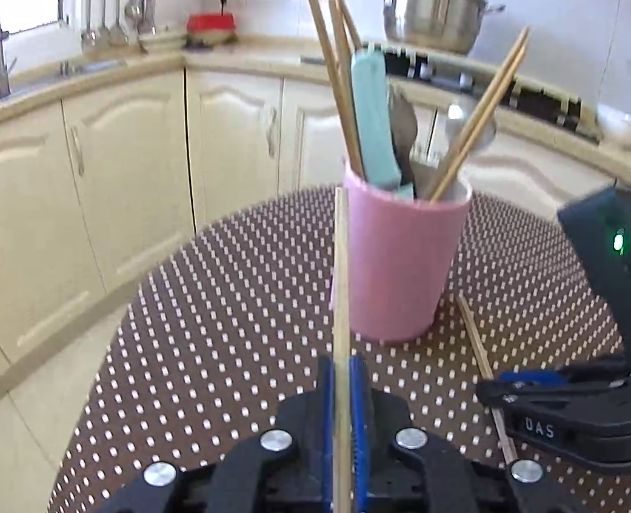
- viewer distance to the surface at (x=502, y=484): 6 cm
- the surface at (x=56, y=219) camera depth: 87 cm
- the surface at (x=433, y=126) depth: 74 cm
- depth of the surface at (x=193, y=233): 142 cm
